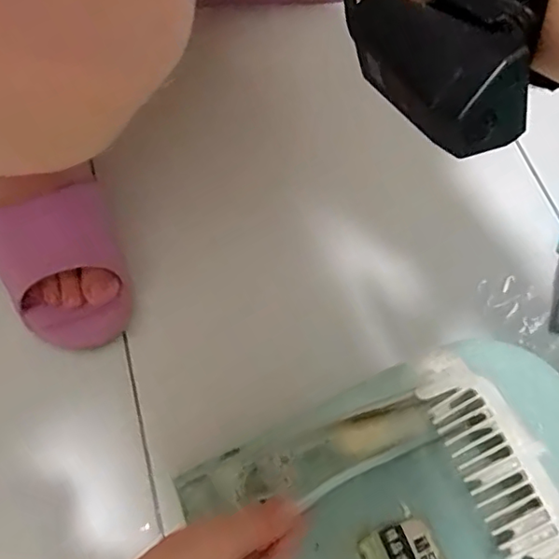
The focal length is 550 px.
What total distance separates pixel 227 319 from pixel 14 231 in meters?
0.193

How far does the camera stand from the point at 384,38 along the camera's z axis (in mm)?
192

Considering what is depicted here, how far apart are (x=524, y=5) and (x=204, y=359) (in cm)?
39.8

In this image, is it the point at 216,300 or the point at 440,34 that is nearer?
the point at 440,34

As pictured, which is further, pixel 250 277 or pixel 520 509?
pixel 250 277

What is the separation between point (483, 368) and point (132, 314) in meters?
0.299

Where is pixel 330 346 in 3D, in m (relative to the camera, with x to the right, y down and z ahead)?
(0.047, 0.061, 0.495)

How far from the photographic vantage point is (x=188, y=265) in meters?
0.505

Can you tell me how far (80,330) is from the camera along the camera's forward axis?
1.586ft

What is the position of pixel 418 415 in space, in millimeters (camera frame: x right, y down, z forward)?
(97, 95, 378)

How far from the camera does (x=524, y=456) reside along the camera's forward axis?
0.319 meters

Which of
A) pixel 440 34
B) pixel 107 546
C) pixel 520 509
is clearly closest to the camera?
pixel 440 34

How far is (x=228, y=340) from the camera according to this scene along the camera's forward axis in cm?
50.6

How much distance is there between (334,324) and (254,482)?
0.153 meters

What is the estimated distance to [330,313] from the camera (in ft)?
1.626

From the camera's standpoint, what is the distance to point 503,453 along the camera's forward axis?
323 millimetres

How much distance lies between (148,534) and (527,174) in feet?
1.450

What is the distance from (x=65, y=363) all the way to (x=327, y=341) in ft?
0.734

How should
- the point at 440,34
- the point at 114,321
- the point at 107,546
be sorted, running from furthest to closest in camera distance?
the point at 114,321 > the point at 107,546 > the point at 440,34

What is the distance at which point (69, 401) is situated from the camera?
47.0 centimetres

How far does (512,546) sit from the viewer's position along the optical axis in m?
0.307

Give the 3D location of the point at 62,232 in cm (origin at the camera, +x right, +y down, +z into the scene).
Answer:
(-18.3, -4.0, 48.8)

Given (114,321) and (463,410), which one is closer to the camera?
(463,410)
